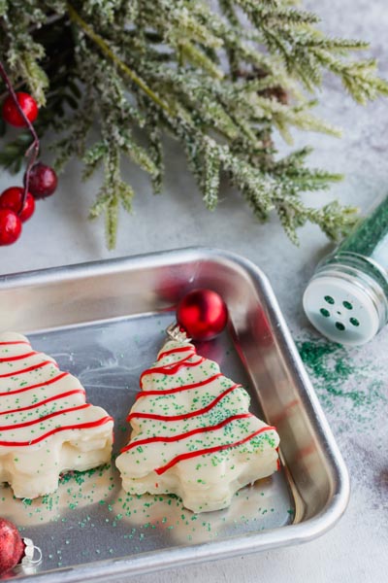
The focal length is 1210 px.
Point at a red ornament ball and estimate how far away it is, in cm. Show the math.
Pixel: (202, 314)
Opposite edges: (190, 291), (213, 337)
Apparent span = √((213 − 190)² + (337 − 291)²) = 51 px
Actual span ≈ 2.5 cm
Distance = focal length × actual span ÷ apparent span = 1210 × 2.5 ÷ 51 = 59.3 cm
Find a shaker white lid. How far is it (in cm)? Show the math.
Pixel: (340, 310)
Opposite edges: (307, 285), (374, 334)
Apparent span = √((374 − 307)² + (334 − 285)²) = 83 px
Actual span ≈ 4.1 cm
Distance = focal length × actual span ÷ apparent span = 1210 × 4.1 ÷ 83 = 59.8 cm
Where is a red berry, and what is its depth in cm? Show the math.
Pixel: (42, 181)
Opposite edges: (41, 162), (42, 197)
Apparent span = √((42 − 41)² + (197 − 162)²) = 35 px
Actual span ≈ 1.8 cm
Distance = focal length × actual span ÷ apparent span = 1210 × 1.8 ÷ 35 = 62.2 cm
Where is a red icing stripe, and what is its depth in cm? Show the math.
Pixel: (187, 433)
Opposite edges: (121, 450), (252, 415)
Apparent span = √((252 − 121)² + (450 − 415)²) = 136 px
Actual span ≈ 5.9 cm
Distance = focal length × actual span ÷ apparent span = 1210 × 5.9 ÷ 136 = 52.5 cm
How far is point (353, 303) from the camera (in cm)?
58.0
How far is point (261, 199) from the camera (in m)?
0.619
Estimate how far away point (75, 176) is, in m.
0.677
